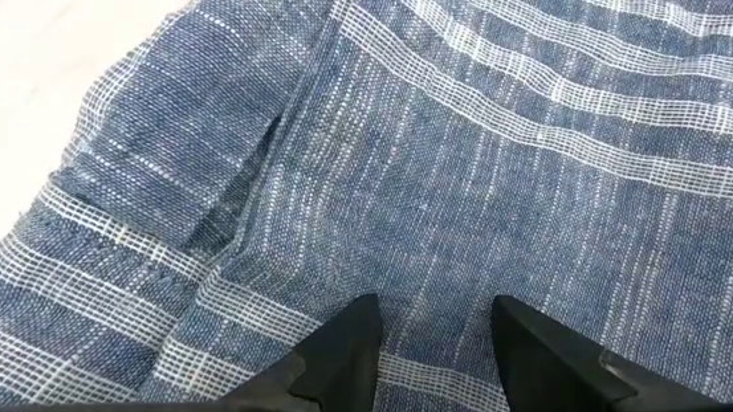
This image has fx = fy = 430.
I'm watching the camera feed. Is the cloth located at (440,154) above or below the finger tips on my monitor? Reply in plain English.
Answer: In the shot, the cloth located at (440,154) is above the finger tips.
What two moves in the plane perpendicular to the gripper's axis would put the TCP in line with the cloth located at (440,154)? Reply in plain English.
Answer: To line the gripper up with the cloth located at (440,154) in its own frame, it should move 0.3 centimeters right and 3.8 centimeters up.
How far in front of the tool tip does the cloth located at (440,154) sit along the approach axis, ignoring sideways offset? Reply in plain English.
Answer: Only counting the approach direction, the cloth located at (440,154) is forward of the fingertip plane by 2.5 centimeters.
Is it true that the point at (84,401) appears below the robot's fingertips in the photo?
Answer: Yes.
